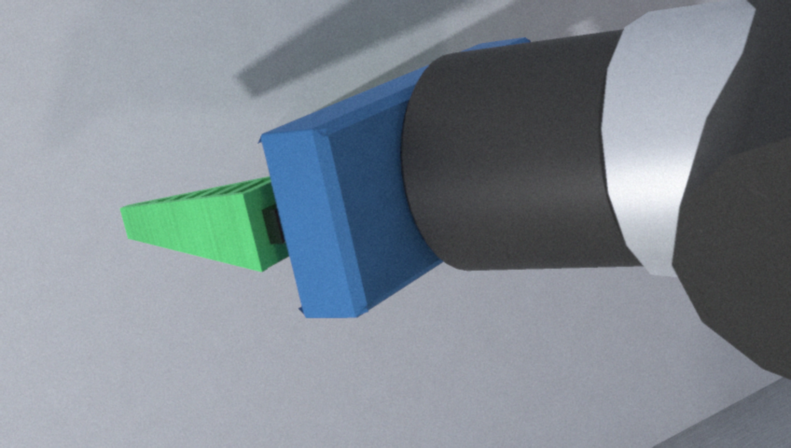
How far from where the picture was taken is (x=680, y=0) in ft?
1.895

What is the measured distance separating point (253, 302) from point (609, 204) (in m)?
0.255

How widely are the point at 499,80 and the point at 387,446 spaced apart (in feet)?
1.077

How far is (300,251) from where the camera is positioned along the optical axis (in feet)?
1.293

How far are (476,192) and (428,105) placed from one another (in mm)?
32

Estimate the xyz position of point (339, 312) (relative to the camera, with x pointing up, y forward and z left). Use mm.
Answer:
(-26, 393, 17)

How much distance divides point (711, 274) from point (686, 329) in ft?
1.258

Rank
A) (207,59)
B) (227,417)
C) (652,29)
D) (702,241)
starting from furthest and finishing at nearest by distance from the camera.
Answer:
1. (227,417)
2. (207,59)
3. (652,29)
4. (702,241)

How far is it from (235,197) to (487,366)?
0.982 feet

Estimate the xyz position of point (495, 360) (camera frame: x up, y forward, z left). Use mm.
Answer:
(-69, 670, -51)

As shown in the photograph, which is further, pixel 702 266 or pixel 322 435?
pixel 322 435

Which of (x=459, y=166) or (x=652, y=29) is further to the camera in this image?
(x=459, y=166)

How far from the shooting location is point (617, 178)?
36.0 cm

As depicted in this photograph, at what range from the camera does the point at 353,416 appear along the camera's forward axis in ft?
2.152

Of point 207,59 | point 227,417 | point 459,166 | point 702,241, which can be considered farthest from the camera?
point 227,417

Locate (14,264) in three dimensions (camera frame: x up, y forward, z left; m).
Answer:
(-0.016, 0.531, 0.152)

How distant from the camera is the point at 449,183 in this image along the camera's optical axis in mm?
395

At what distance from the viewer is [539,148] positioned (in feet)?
1.233

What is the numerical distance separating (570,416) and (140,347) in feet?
0.830

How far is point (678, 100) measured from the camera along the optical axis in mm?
349

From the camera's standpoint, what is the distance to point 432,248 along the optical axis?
1.356ft

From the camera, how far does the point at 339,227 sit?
38.4 centimetres
